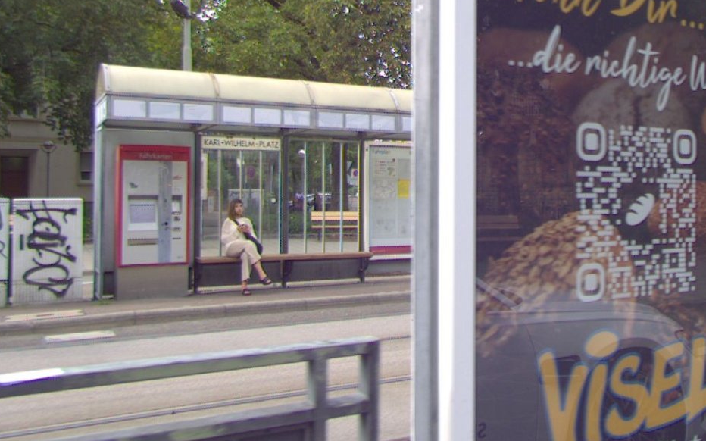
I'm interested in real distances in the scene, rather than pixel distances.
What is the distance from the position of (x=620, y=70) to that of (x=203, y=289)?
28.1 feet

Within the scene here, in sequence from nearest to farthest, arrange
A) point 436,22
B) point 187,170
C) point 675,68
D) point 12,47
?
point 436,22, point 675,68, point 187,170, point 12,47

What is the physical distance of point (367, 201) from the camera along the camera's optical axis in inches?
483

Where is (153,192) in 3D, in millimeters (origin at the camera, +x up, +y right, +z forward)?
(384, -2628, 10570)

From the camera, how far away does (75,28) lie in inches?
883

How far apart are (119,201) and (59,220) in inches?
29.1

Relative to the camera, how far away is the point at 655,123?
6.93 ft

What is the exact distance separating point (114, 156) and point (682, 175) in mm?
9138

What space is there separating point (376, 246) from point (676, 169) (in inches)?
400

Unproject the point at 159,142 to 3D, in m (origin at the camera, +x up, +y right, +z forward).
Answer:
(1.03, -2.56, 10.55)

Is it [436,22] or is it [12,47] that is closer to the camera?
[436,22]

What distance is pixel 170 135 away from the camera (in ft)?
34.6

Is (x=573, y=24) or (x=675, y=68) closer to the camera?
(x=573, y=24)

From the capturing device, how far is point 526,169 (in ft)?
6.40

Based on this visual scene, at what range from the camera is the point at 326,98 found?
10.5m

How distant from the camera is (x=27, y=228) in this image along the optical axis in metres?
10.1

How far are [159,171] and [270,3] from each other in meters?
17.3

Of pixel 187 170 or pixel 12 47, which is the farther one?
pixel 12 47

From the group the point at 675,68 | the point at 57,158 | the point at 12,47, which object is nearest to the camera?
the point at 675,68

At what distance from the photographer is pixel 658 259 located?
2125 mm

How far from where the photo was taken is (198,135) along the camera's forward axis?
11.3 meters

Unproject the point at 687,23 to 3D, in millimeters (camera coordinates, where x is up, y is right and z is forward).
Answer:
(577, 1017, 2128)

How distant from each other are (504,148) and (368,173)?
1037 cm
